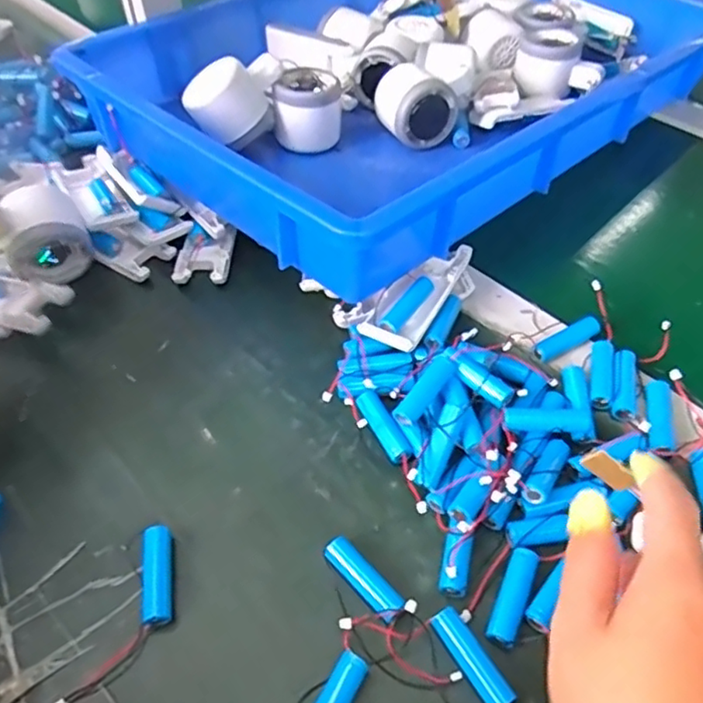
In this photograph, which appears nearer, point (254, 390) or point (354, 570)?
point (354, 570)

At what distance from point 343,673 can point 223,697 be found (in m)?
0.061

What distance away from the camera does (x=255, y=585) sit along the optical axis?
336mm

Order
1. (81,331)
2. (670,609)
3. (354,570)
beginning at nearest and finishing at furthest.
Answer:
(670,609)
(354,570)
(81,331)

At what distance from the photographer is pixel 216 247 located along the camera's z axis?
495 millimetres

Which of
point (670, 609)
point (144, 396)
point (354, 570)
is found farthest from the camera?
point (144, 396)

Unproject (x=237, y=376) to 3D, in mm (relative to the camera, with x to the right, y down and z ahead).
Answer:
(-78, 17, 422)

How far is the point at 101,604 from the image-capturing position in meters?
0.329

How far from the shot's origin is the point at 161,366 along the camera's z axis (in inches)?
16.90

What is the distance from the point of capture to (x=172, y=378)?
421 mm

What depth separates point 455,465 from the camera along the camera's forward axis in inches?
14.40

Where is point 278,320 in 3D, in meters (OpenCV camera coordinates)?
(-0.054, -0.023, 0.457)

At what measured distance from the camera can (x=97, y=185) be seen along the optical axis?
51.4 centimetres

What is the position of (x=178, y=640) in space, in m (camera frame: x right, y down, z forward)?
(-0.089, 0.149, 0.317)

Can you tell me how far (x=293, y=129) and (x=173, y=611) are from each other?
14.91 inches

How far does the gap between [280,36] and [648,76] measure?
340 millimetres

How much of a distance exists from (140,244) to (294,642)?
31.6 centimetres

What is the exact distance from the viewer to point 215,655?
31.3 cm

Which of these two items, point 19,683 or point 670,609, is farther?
point 19,683

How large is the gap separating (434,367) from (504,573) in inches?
4.91

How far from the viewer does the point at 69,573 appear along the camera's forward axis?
33.8cm

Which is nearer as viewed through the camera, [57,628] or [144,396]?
[57,628]

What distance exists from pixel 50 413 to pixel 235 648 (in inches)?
8.13
